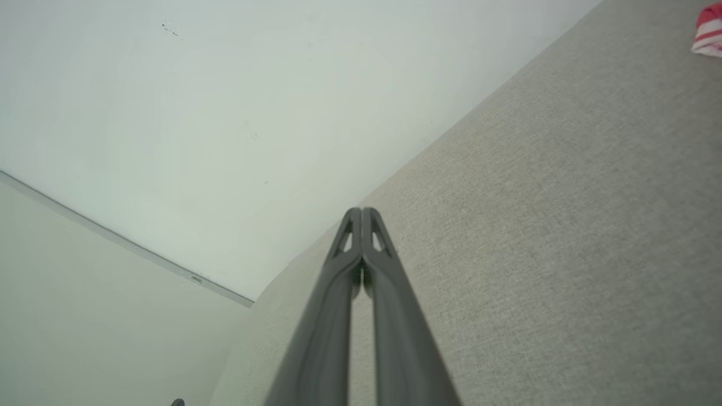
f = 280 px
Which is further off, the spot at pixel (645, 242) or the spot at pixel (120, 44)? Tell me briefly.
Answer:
the spot at pixel (120, 44)
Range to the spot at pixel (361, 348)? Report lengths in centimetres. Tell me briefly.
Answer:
It's about 28.3 cm away.
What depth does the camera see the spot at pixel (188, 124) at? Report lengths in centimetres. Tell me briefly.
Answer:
Estimated at 67.4 cm.
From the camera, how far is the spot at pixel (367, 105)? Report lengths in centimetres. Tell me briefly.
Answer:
It's roughly 59.8 cm from the lens.
